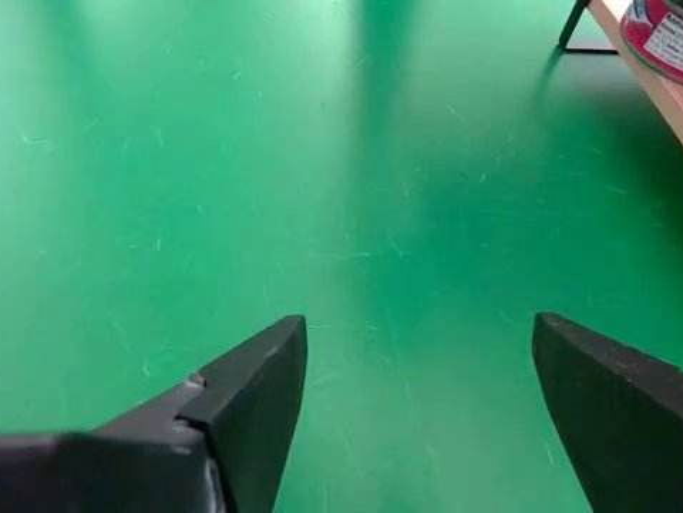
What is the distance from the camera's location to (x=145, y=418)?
6.3 cm

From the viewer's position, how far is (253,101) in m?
0.281

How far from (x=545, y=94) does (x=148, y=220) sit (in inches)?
10.39

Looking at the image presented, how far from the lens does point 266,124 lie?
0.271 m

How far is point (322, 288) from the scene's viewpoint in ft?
0.705

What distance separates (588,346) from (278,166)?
20.1 cm

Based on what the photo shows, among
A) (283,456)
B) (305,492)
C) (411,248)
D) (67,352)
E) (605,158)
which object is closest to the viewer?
(283,456)

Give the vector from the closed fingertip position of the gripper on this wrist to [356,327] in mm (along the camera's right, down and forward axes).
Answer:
(-12, 13, 97)

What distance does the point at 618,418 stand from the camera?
0.072 metres

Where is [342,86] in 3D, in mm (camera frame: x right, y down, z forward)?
(1, -109, 297)

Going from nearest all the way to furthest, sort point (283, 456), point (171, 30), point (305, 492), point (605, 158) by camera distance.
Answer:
point (283, 456) → point (305, 492) → point (605, 158) → point (171, 30)

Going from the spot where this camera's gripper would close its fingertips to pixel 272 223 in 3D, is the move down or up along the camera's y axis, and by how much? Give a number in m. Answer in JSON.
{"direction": "up", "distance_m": 0.035}

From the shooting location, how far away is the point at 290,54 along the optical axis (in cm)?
31.0

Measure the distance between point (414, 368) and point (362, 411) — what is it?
2.9 cm

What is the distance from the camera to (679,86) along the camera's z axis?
0.819ft

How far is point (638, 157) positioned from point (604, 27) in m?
0.092

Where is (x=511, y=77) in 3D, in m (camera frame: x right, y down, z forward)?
(0.120, -0.126, 0.316)

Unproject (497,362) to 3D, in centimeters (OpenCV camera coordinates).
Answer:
(6.9, 4.7, 20.0)

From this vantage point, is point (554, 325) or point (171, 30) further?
point (171, 30)

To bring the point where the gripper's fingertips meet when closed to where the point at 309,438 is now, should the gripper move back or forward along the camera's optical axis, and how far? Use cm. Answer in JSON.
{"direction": "forward", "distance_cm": 7.1}

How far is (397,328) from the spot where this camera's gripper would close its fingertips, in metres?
0.099

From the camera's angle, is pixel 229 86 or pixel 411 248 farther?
pixel 229 86

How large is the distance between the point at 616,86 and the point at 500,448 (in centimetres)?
28.1

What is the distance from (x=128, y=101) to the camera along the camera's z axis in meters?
0.273

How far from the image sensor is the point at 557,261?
0.232 meters

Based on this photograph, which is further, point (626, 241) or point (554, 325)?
point (626, 241)

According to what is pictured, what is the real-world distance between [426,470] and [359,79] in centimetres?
23.6
